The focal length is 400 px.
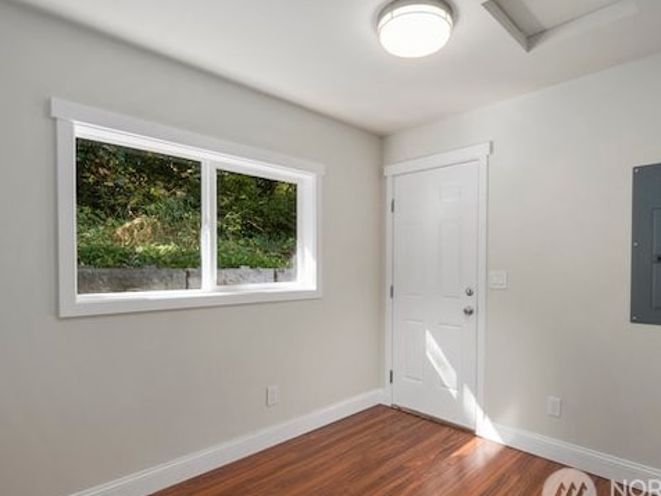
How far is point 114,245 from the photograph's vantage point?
2.31 metres

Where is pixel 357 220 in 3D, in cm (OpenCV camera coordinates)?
(24, -23, 338)

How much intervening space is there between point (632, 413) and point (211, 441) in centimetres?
248

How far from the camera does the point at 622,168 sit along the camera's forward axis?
2.14 metres

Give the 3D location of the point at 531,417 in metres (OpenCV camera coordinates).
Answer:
(1.34, 1.13, 2.48)

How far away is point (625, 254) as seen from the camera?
2.10 metres

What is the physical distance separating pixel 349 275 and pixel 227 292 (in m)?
1.05

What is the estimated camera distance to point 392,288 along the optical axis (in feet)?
11.3

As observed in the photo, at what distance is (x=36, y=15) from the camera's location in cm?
201

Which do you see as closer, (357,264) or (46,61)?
(46,61)

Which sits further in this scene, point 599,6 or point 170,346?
point 170,346

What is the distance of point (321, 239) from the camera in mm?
3105

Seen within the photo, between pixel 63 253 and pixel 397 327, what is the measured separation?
7.91 feet

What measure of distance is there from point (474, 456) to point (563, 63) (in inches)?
97.0

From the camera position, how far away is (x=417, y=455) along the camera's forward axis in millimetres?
2524

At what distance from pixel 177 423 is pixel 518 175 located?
2.65 meters

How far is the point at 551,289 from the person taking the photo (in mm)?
2409

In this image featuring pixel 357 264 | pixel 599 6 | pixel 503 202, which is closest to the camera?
pixel 599 6

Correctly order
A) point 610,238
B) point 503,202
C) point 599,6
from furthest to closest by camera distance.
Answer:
point 503,202
point 610,238
point 599,6

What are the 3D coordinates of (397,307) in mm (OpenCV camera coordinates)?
(599, 527, 3400)

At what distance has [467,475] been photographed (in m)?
2.24

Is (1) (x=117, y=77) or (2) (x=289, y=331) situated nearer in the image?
(1) (x=117, y=77)

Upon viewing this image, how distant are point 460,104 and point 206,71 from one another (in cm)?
170
